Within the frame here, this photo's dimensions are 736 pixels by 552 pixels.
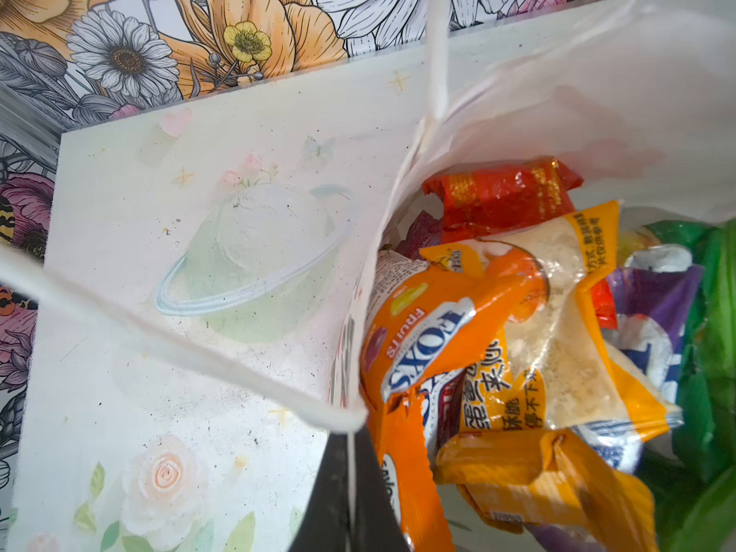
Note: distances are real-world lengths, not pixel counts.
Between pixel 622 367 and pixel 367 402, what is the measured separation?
0.098 metres

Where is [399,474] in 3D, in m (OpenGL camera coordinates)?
(0.011, -0.066, -0.114)

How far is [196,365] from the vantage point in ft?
1.140

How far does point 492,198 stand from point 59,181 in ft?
1.941

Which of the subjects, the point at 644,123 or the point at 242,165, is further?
the point at 242,165

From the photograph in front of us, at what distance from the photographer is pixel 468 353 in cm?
11.3

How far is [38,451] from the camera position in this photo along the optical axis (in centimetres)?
33.8

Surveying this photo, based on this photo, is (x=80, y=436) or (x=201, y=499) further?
(x=80, y=436)

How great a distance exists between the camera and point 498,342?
13.1 cm

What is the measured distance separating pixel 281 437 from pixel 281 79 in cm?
45.6

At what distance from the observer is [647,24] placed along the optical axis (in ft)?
0.293

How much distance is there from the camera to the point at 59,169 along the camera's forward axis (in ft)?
1.429

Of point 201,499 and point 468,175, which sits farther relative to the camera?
point 201,499

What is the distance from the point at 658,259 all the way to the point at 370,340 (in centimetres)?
14.9

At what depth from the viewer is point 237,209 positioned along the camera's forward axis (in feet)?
1.314

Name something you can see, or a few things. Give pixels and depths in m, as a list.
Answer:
- orange pouch [417,343]: 0.102 m

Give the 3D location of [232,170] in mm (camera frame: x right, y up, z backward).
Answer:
(-187, 137, -416)

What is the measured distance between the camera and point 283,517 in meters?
0.311
